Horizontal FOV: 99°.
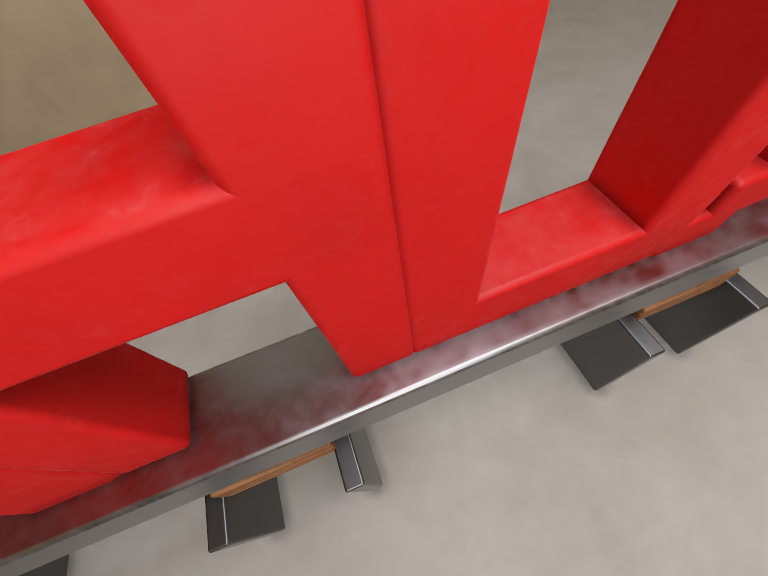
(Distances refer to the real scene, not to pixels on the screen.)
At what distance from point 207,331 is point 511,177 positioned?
6.493ft

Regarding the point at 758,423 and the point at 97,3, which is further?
the point at 758,423

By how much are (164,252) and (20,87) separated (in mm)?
3860

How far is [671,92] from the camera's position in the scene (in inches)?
20.52

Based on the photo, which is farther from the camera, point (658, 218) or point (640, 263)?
point (640, 263)

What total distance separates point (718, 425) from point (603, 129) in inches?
71.59

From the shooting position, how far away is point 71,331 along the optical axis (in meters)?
0.324

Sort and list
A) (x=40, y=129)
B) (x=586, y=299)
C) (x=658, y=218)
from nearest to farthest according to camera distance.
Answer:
(x=658, y=218), (x=586, y=299), (x=40, y=129)

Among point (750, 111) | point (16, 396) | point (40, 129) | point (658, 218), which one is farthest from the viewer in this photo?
point (40, 129)

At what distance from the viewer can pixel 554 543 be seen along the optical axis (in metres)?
1.143

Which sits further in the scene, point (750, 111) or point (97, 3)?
point (750, 111)

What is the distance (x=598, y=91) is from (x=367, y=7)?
2.948 meters

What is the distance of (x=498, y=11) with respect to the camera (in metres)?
0.232

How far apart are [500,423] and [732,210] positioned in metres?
1.001

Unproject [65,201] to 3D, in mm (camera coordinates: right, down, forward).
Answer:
(-267, -73, 278)

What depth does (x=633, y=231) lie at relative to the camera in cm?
66.1

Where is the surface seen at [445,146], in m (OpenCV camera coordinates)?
(0.057, -0.132, 0.309)

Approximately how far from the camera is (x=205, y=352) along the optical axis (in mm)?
1696

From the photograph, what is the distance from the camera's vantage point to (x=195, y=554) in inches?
49.47

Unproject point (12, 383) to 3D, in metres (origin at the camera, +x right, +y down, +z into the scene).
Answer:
(-0.396, 0.102, 0.353)

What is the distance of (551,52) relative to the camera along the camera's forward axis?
8.928 feet

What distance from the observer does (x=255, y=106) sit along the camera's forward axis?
224 mm

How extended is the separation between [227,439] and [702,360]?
1794 mm
